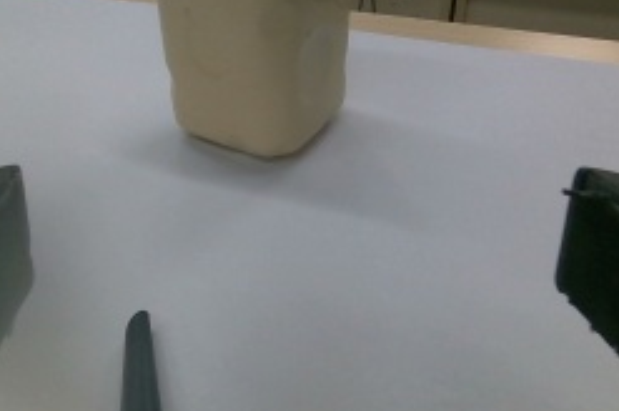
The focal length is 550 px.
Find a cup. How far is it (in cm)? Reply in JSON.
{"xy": [256, 36], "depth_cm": 24.6}
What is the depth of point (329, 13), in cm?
26.8
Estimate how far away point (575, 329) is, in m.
0.188
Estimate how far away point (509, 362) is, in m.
0.179
